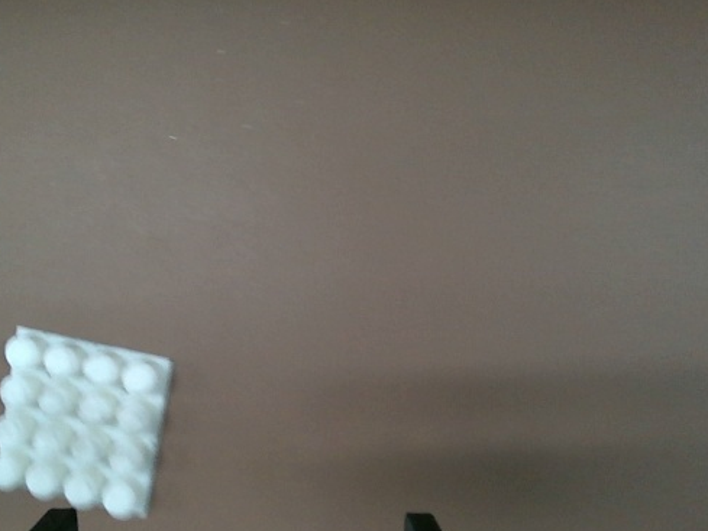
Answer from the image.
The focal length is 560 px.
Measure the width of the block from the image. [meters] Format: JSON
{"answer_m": 0.124}
